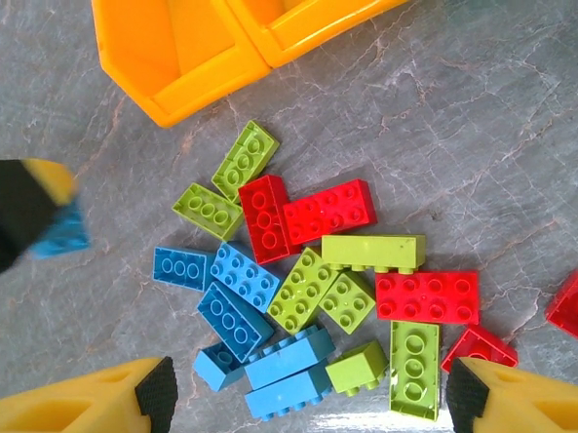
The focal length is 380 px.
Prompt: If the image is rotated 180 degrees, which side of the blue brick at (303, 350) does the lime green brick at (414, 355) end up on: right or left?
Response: left

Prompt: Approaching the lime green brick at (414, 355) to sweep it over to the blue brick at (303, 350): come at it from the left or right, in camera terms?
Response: right

